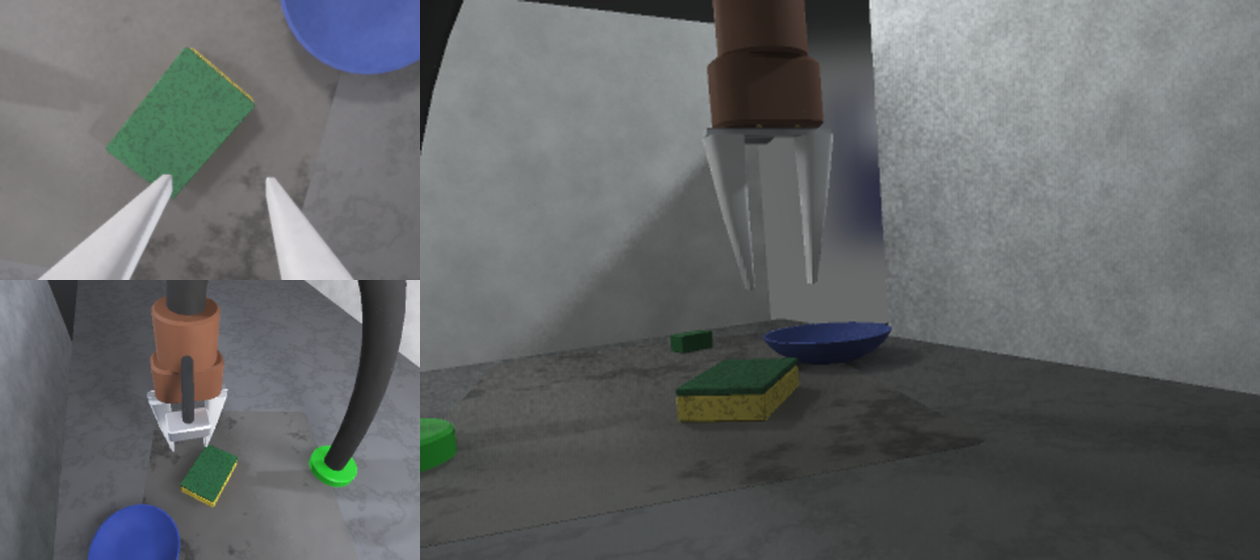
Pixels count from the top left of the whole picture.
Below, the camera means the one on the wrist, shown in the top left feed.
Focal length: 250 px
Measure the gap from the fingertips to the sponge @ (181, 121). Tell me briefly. Straight-line range from the fingertips to the sponge @ (181, 121): 7.8 centimeters.
